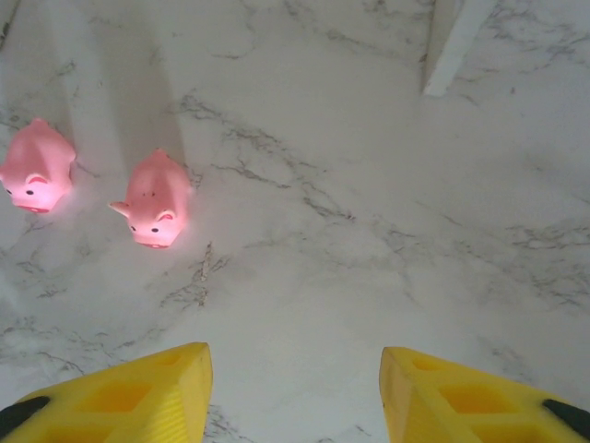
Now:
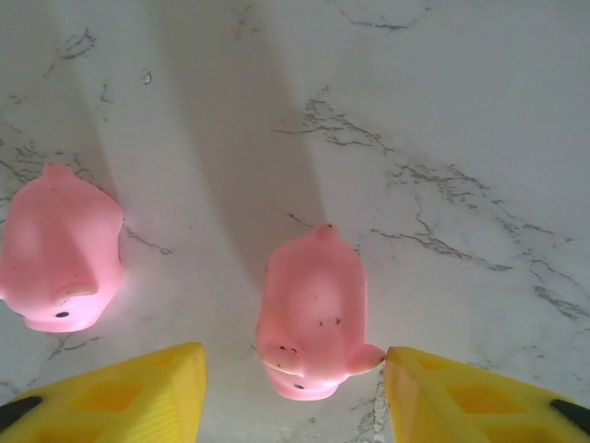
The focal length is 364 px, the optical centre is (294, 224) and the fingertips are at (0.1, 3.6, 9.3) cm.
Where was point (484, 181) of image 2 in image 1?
[277, 138]
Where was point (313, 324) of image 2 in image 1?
[139, 194]
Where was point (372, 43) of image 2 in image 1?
[222, 65]
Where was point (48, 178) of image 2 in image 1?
[33, 125]
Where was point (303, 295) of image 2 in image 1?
[140, 180]
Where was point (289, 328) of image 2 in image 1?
[129, 195]
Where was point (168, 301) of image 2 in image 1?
[93, 202]
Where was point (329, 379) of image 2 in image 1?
[143, 223]
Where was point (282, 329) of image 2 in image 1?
[127, 197]
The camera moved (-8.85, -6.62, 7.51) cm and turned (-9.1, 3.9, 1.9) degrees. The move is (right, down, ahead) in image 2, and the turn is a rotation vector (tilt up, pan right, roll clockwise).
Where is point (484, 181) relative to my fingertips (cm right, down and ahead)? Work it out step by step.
Match in image 1: (277, 138)
Lens distortion: small
With the camera's turn undone = (277, 138) rotated by (9.1, -3.9, -1.9) degrees = (246, 74)
Parallax in x = 246 − 484 = -238 px
Pixels from centre = 246 − 294 = -48 px
Depth = (focal length × move right − pixels from centre × move ahead) ÷ parallax = (364 × (-8.85) − (-48) × 7.51) ÷ (-238) = (-3221.4 − (-360.48)) ÷ (-238) = -2860.92 ÷ (-238) = 12.0 cm
Right of the camera = (x − centre x) × depth ÷ focal length = (484 − 294) × 12.0 ÷ 364 = 6.3 cm
Down from the camera = (y − centre y) × depth ÷ focal length = (181 − 224) × 12.0 ÷ 364 = -1.4 cm
Offset = (right, down, depth) − fingertips = (6.3, -1.4, 12.0) − (0.1, 3.6, 9.3) = (6.2, -5.0, 2.7) cm
Between the fingers? no
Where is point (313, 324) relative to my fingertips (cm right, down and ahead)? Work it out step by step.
Match in image 1: (139, 194)
Lens distortion: small
With the camera's turn undone = (139, 194) rotated by (9.1, -3.9, -1.9) degrees = (102, 138)
Parallax in x = 102 − 313 = -211 px
Pixels from centre = 102 − 294 = -192 px
Depth = (focal length × move right − pixels from centre × move ahead) ÷ parallax = (364 × (-8.85) − (-192) × 7.51) ÷ (-211) = (-3221.4 − (-1441.92)) ÷ (-211) = -1779.48 ÷ (-211) = 8.4 cm
Right of the camera = (x − centre x) × depth ÷ focal length = (313 − 294) × 8.4 ÷ 364 = 0.4 cm
Down from the camera = (y − centre y) × depth ÷ focal length = (324 − 224) × 8.4 ÷ 364 = 2.3 cm
Offset = (right, down, depth) − fingertips = (0.4, 2.3, 8.4) − (0.1, 3.6, 9.3) = (0.3, -1.3, -0.9) cm
Between the fingers? maybe
